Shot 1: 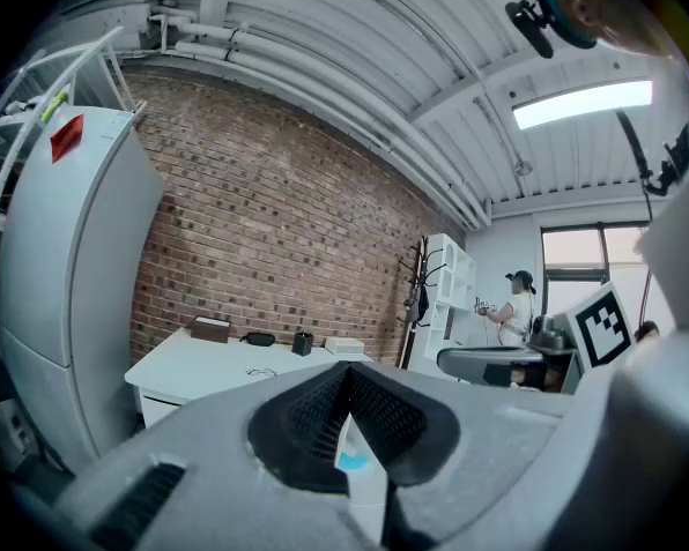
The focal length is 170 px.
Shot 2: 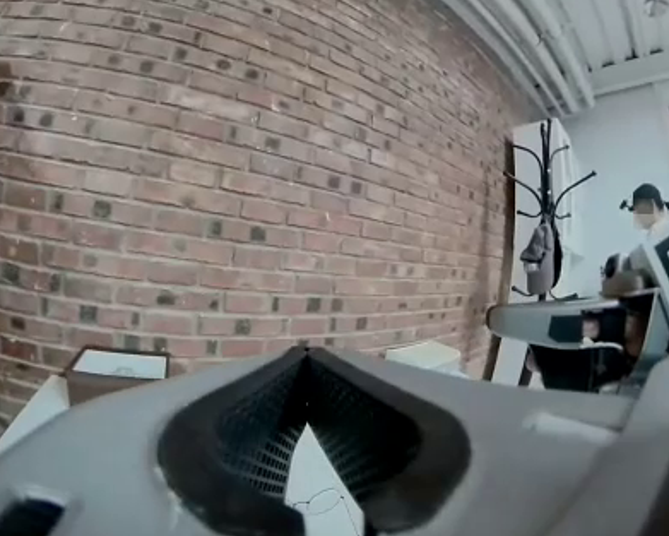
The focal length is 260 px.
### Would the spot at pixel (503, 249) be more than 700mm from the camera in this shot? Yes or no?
Yes

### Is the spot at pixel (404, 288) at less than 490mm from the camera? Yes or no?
No

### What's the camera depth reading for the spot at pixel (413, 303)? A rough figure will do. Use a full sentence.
The estimated depth of the spot at pixel (413, 303) from the camera is 955mm.

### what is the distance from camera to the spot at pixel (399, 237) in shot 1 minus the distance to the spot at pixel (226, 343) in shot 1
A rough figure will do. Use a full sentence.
With the spot at pixel (226, 343) in shot 1 set to zero depth, the spot at pixel (399, 237) in shot 1 sits at 869mm.

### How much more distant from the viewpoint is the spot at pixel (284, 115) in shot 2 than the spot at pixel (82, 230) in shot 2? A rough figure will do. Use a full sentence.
The camera's distance to the spot at pixel (284, 115) in shot 2 is greater than its distance to the spot at pixel (82, 230) in shot 2 by 200mm.

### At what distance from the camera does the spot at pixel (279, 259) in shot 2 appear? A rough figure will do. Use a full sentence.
Judging by eye, the spot at pixel (279, 259) in shot 2 is 653mm from the camera.

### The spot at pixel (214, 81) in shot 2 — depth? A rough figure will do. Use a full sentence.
The spot at pixel (214, 81) in shot 2 has a depth from the camera of 486mm.

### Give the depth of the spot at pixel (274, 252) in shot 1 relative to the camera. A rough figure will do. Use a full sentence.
The spot at pixel (274, 252) in shot 1 sits 1067mm from the camera.

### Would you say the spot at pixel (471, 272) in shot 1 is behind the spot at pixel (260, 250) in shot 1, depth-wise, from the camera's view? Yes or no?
Yes

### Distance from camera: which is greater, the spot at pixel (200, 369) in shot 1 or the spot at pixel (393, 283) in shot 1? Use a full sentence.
Measured from the camera, the farther of the spot at pixel (200, 369) in shot 1 and the spot at pixel (393, 283) in shot 1 is the spot at pixel (393, 283) in shot 1.

